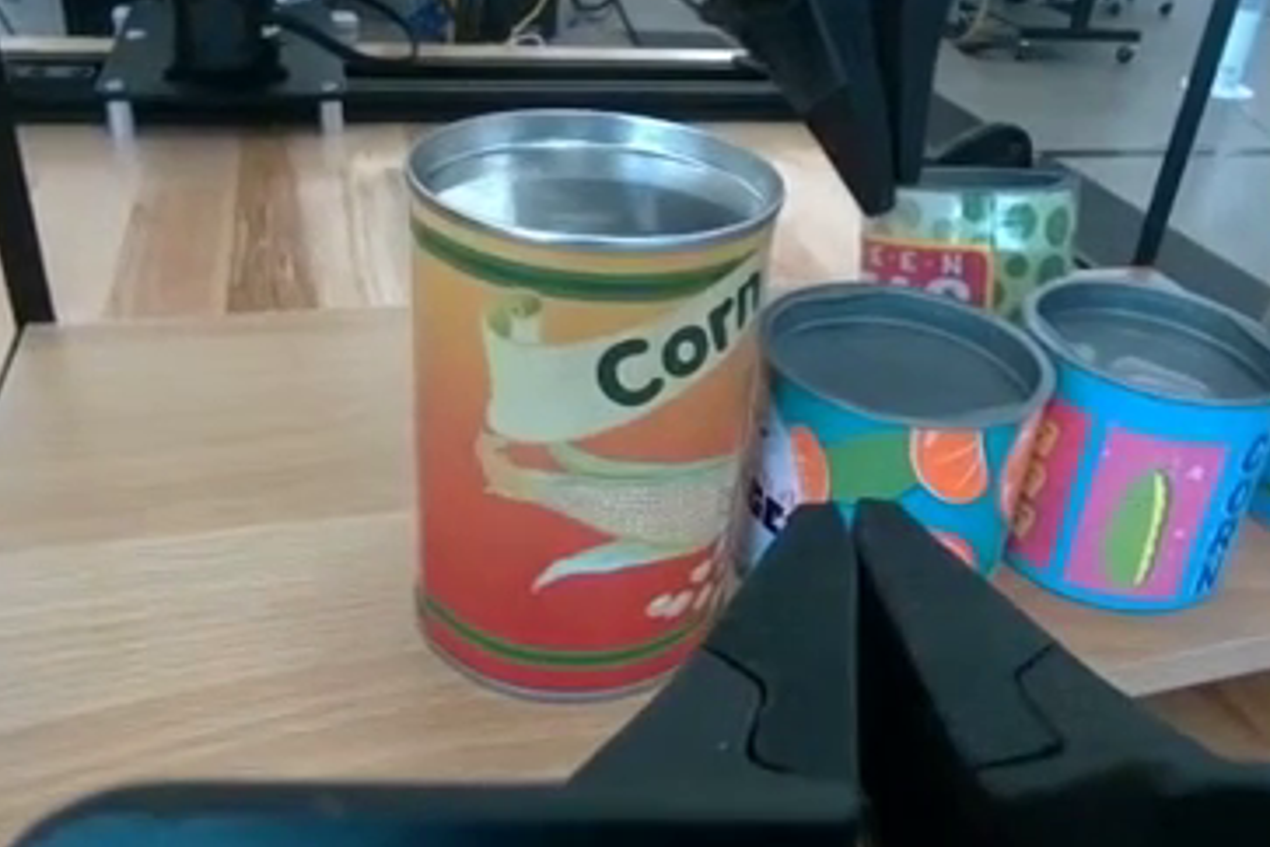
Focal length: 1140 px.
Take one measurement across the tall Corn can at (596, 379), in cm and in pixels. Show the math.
True span ≈ 11.7 cm
Edges: (596, 113), (596, 694)
Span in the image = 694 - 113 = 581 px
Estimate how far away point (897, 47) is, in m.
0.319
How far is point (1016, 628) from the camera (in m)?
0.077
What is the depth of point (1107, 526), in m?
0.264
